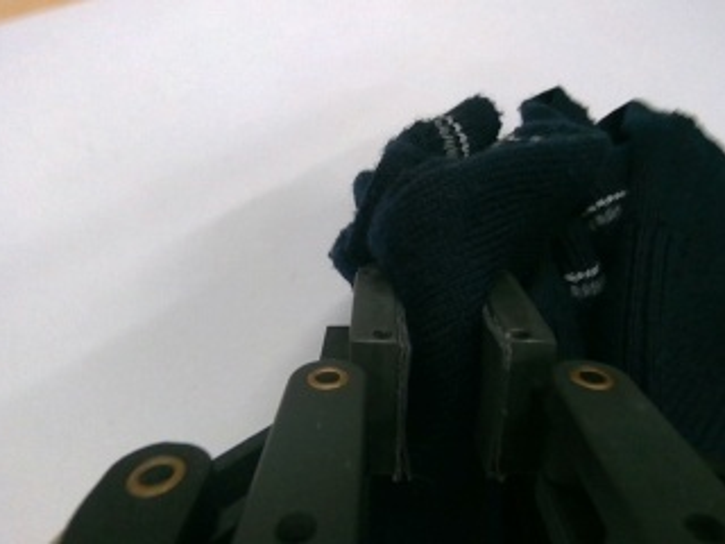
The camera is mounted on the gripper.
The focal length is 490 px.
Distance of the bunched knit at [467, 214] from the lens, in centimetres? 9.4
the depth at pixel [19, 332], in centimetres? 17.0
camera to pixel [703, 304] distance pls
(in centimetres) 12.3
Which sits further from the lens, pixel [150, 409] or pixel [322, 187]? pixel [322, 187]
Pixel [69, 368] is how far from the camera, in centimetres? 16.5
How far off is pixel [288, 429] from whoever took this picture, in centimetres? 6.2
